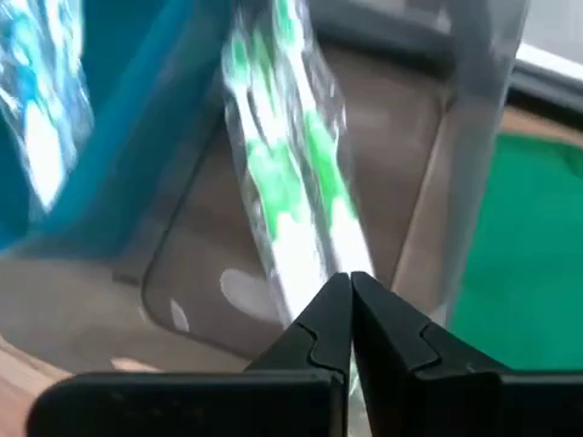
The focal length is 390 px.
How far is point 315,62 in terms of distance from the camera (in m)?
0.179

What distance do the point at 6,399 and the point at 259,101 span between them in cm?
18.1

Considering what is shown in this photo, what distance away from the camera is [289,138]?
0.558ft

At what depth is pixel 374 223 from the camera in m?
0.198

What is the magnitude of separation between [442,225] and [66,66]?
201mm

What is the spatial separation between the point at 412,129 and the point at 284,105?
78 mm

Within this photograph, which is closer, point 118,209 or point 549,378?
point 549,378

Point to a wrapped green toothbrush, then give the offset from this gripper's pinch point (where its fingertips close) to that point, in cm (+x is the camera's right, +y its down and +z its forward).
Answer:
[286,182], offset (-2.0, -3.3, 5.6)

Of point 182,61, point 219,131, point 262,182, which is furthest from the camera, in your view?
point 219,131

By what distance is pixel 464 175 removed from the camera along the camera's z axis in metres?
0.200

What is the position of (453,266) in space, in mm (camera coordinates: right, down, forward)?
(80, 24, 189)

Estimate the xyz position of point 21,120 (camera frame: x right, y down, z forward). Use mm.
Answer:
(-124, -45, 187)

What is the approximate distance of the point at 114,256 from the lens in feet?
0.673

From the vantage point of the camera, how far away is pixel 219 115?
0.223 m

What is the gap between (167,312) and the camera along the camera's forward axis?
0.195 m

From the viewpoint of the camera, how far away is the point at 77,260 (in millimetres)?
206

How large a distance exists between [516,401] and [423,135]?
0.633 feet

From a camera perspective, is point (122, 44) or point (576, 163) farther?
point (122, 44)
